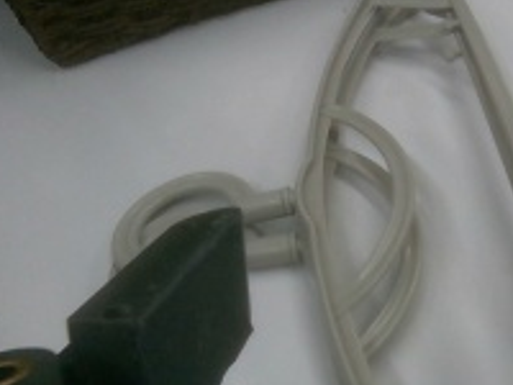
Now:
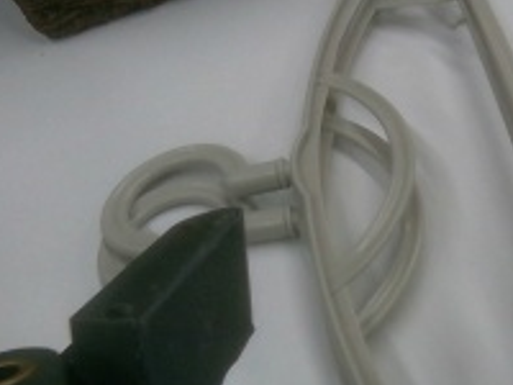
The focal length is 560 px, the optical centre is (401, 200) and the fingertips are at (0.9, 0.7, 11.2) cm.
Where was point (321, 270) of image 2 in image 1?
[325, 295]
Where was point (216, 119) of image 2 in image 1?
[223, 147]
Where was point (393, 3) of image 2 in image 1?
[393, 36]
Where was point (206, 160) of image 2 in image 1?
[213, 187]
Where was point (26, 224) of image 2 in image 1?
[38, 245]
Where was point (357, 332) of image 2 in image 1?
[360, 354]
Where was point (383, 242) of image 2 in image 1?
[384, 269]
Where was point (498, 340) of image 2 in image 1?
[494, 363]
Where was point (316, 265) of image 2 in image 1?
[320, 289]
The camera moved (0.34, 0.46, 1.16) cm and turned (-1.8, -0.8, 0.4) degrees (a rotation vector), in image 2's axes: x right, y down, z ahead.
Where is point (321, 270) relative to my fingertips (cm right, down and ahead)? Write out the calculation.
Match in image 1: (325, 295)
Lens distortion: small
Without the rotation = (325, 295) rotated by (1.8, 0.8, -0.4) degrees = (334, 277)
Parallax in x = 334 - 321 = 13 px
Pixels from centre = 334 - 401 = -67 px
Depth = (focal length · move right - pixels from centre · move ahead) / parallax = (560 · 0.34 - (-67) · 1.16) / 13 = (190.4 - (-77.72)) / 13 = 268.12 / 13 = 20.6 cm
Right of the camera = (x - centre x) · depth / focal length = (321 - 401) · 20.6 / 560 = -2.9 cm
Down from the camera = (y - centre y) · depth / focal length = (270 - 200) · 20.6 / 560 = 2.6 cm
From the fingertips = (right, down, depth) - fingertips = (-2.9, 2.6, 20.6) - (0.9, 0.7, 11.2) = (-3.8, 1.9, 9.4) cm
Is that point where the fingertips would close? no
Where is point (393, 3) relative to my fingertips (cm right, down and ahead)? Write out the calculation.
Match in image 1: (393, 36)
Lens distortion: small
Without the rotation = (393, 36) rotated by (1.8, 0.8, -0.4) degrees = (400, 17)
Parallax in y = 17 - 3 = 14 px
Pixels from centre = 17 - 200 = -183 px
Depth = (focal length · move down - pixels from centre · move ahead) / parallax = (560 · 0.46 - (-183) · 1.16) / 14 = (257.6 - (-212.28)) / 14 = 469.88 / 14 = 33.6 cm
Right of the camera = (x - centre x) · depth / focal length = (393 - 401) · 33.6 / 560 = -0.5 cm
Down from the camera = (y - centre y) · depth / focal length = (3 - 200) · 33.6 / 560 = -11.8 cm
From the fingertips = (right, down, depth) - fingertips = (-0.5, -11.8, 33.6) - (0.9, 0.7, 11.2) = (-1.4, -12.5, 22.4) cm
Is that point where the fingertips would close? no
